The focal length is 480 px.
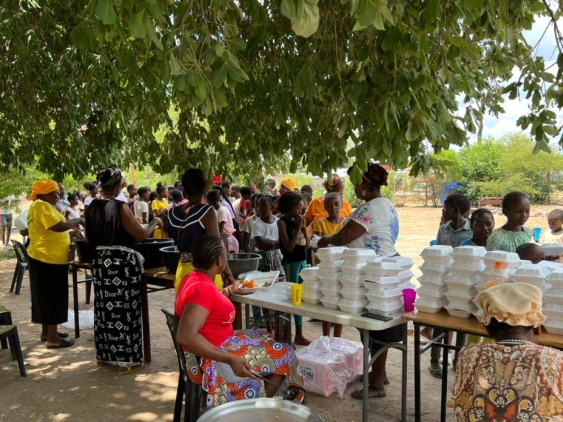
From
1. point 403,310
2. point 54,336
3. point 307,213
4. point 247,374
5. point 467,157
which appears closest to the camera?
point 247,374

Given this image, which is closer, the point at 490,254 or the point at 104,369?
the point at 490,254

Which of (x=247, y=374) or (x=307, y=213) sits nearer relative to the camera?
(x=247, y=374)

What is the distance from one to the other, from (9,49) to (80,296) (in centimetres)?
392

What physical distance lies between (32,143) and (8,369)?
3102mm

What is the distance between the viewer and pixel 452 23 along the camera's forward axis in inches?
111

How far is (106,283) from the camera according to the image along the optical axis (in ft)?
14.7

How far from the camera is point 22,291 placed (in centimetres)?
822

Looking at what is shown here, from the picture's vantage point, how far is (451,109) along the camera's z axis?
3079 mm

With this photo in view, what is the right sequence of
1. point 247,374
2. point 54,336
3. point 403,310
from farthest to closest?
point 54,336
point 403,310
point 247,374

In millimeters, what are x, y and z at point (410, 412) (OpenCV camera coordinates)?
(1020, 1595, 3766)

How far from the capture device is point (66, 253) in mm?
5184

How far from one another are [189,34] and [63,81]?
370cm

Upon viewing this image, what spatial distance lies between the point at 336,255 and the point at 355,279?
0.85 ft

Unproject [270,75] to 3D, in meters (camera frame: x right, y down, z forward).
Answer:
(-0.09, -1.13, 4.00)

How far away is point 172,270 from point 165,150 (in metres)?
1.49

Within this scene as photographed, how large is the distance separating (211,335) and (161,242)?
2233 millimetres

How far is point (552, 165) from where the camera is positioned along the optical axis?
2620cm

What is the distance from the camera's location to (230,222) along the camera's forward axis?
6967mm

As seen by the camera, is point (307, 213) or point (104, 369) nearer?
point (104, 369)

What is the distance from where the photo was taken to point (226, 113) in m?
4.78

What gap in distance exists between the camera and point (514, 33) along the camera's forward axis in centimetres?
350

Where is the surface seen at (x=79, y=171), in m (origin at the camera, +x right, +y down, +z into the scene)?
(-2.80, -0.55, 6.54)
